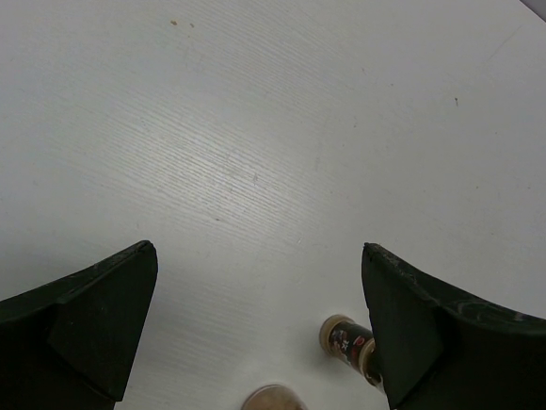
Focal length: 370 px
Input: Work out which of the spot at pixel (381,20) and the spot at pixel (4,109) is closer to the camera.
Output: spot at pixel (4,109)
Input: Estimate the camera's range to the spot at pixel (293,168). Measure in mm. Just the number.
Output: 354
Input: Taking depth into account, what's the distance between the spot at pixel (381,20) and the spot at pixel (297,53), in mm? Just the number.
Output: 109
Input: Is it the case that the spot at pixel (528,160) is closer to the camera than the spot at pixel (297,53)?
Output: nope
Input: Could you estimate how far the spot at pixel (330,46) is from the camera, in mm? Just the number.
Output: 371
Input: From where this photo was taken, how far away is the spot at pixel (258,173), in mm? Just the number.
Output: 342
